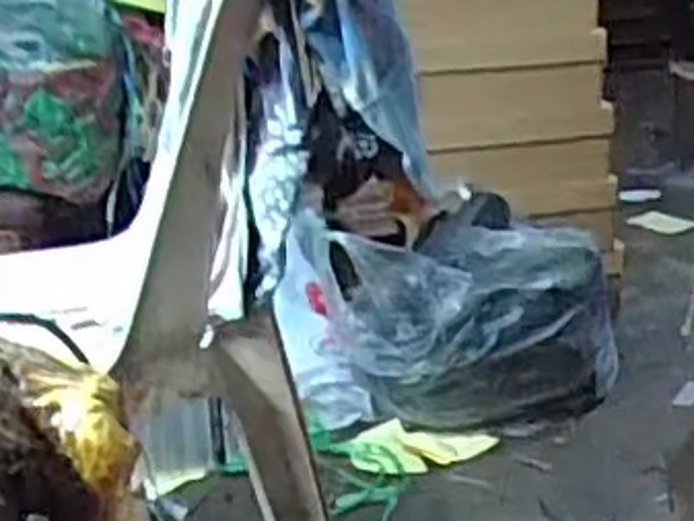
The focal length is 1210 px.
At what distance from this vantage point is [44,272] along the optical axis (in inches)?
46.32

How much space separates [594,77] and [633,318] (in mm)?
401

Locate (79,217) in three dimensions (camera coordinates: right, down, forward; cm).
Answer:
(-39.3, -6.2, 183.8)

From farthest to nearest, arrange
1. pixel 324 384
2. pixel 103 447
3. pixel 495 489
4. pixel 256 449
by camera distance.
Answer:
pixel 324 384 → pixel 495 489 → pixel 256 449 → pixel 103 447

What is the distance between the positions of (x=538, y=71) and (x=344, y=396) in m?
0.578

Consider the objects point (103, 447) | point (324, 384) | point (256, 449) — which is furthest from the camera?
point (324, 384)

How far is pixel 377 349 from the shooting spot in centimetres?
159.3

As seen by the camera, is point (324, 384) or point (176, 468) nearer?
point (176, 468)

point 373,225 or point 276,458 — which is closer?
point 276,458

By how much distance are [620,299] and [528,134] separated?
1.138 feet

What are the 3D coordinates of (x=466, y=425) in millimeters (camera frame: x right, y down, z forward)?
(160, 221, 1606)

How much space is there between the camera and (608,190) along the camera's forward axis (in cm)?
192.2

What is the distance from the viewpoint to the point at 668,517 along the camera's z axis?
54.99 inches

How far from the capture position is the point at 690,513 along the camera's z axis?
140.5 cm

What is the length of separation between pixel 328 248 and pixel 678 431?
529mm

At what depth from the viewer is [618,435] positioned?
160.0 centimetres

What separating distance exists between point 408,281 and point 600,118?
0.487 m

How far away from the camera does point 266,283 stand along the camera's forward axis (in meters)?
1.016

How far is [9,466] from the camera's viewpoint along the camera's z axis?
18.44 inches

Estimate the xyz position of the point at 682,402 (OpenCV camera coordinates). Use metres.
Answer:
(0.470, 0.198, 1.658)

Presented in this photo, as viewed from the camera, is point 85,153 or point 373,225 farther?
point 85,153

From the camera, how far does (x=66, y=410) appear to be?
50.0 cm

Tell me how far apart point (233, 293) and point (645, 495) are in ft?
2.346
